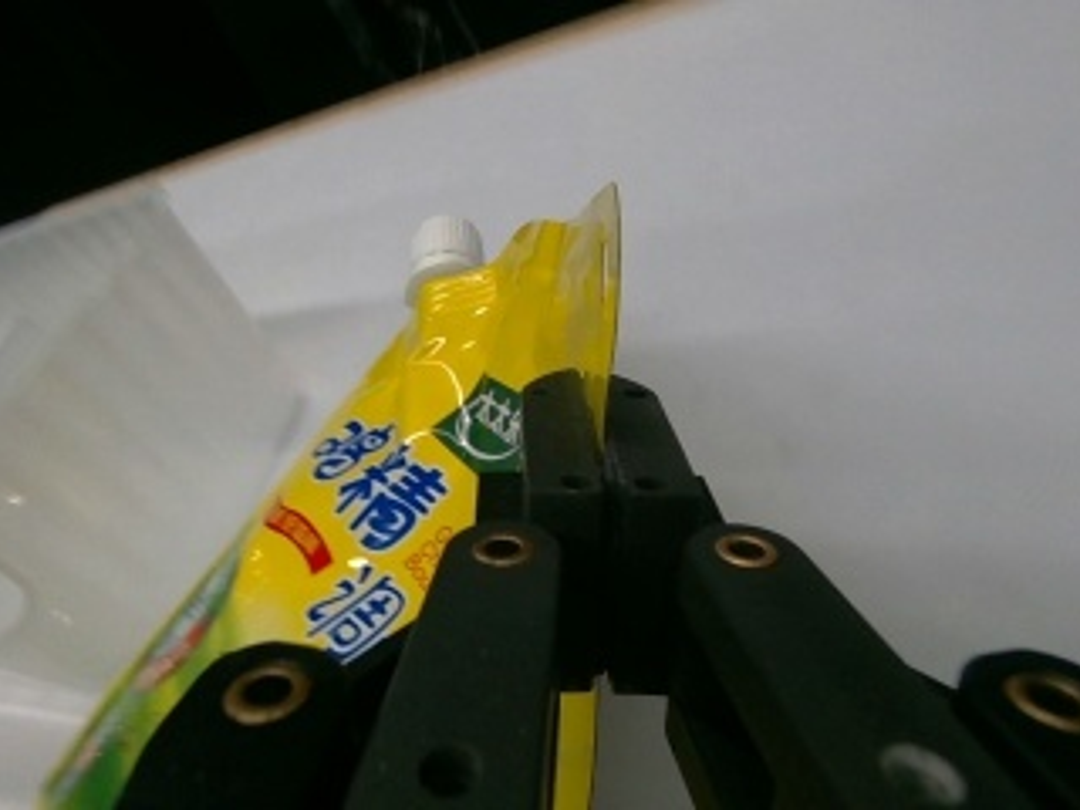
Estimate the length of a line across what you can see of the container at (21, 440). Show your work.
True size ≈ 16.4 cm
Edges: (52, 214), (52, 683)
Size in pixels = 683 − 214 = 469 px
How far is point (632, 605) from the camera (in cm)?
8.0
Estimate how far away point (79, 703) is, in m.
0.229
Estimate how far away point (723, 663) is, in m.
0.063
